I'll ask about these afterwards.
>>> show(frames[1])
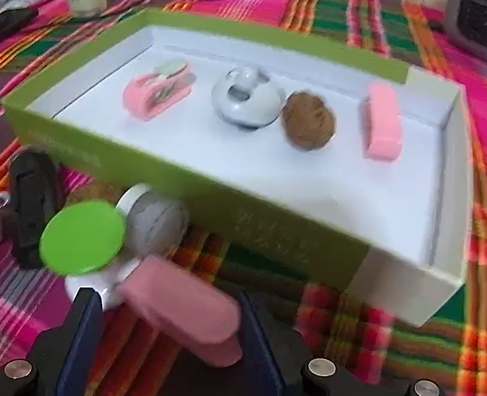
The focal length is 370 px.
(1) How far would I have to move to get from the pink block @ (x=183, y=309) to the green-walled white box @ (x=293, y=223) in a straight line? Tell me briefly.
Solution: ~1.9 in
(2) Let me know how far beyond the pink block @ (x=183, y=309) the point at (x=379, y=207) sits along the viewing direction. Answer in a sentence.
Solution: It's 2.5 in farther away.
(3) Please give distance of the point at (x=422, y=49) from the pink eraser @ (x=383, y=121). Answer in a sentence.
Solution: I'd say 7.7 in.
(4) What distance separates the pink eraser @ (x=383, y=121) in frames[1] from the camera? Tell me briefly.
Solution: Roughly 7.4 in from the viewpoint.
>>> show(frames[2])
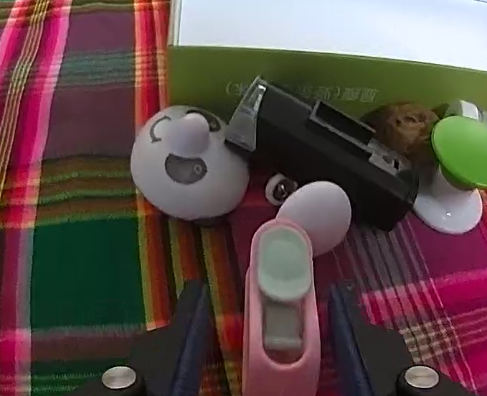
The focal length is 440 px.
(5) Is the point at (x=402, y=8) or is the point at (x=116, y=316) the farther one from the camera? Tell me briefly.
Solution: The point at (x=402, y=8), by depth.
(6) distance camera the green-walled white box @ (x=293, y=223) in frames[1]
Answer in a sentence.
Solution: Its depth is about 5.1 in.
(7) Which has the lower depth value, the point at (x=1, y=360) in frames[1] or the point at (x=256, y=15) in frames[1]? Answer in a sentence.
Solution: It's the point at (x=1, y=360) in frames[1].
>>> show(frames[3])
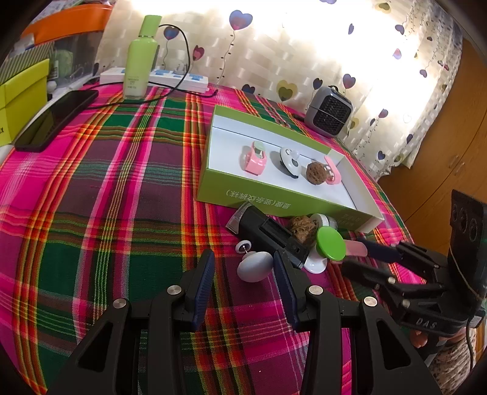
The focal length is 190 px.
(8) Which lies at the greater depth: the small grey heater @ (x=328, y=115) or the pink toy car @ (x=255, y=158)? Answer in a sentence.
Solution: That's the small grey heater.
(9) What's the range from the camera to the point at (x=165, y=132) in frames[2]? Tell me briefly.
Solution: Estimated at 5.4 in.
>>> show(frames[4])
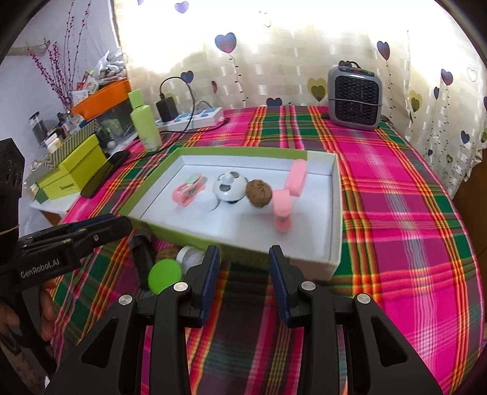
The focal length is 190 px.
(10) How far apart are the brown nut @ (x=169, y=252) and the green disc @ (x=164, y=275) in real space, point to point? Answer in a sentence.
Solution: They're about 1.1 in apart.
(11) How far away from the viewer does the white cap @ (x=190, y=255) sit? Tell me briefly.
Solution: Maybe 6.1 in.
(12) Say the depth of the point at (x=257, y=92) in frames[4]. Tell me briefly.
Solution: Somewhere near 18.8 in.
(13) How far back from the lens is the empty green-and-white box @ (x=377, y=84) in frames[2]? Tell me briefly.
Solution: Close to 6.6 in.
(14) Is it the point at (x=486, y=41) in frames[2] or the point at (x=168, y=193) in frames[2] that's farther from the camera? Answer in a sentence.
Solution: It would be the point at (x=486, y=41) in frames[2].
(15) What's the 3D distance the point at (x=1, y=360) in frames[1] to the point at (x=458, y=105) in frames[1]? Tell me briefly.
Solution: Close to 10.6 in.
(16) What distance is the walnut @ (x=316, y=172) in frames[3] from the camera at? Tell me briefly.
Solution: Approximately 9.2 in.
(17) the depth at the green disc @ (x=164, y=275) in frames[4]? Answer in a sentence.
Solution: It's 5.5 in away.
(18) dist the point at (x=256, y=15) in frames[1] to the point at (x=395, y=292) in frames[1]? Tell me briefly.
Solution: approx 12.2 in
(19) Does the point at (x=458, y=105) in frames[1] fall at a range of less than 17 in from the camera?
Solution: yes
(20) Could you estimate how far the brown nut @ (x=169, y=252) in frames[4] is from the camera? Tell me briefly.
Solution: Approximately 6.4 in.
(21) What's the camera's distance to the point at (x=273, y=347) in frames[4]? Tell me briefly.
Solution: About 4.4 in from the camera.
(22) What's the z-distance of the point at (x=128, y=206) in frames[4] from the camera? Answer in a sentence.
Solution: It's 8.3 in away.
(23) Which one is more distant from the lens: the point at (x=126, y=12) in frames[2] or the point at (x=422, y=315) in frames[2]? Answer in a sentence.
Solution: The point at (x=126, y=12) in frames[2] is further.
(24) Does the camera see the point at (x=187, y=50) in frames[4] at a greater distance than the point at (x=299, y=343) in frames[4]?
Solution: yes
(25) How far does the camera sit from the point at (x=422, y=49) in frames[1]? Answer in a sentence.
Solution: Its depth is about 12.4 in.
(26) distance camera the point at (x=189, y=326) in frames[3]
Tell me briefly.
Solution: Close to 2.5 in.
